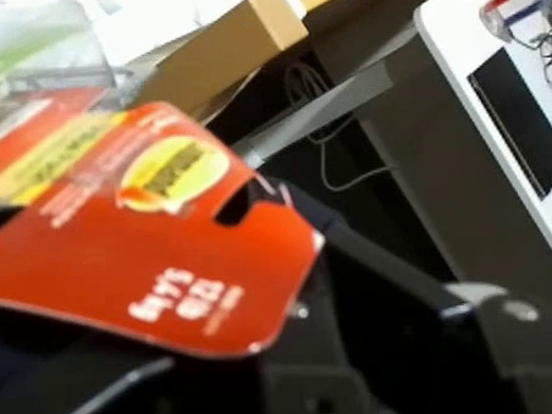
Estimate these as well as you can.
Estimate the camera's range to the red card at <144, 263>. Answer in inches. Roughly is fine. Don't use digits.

five inches

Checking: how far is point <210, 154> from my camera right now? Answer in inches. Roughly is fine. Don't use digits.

six inches

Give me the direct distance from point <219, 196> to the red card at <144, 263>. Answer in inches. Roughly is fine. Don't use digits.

one inch

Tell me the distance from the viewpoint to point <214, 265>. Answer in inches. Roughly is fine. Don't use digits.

five inches

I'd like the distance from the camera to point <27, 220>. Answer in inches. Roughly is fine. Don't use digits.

five inches

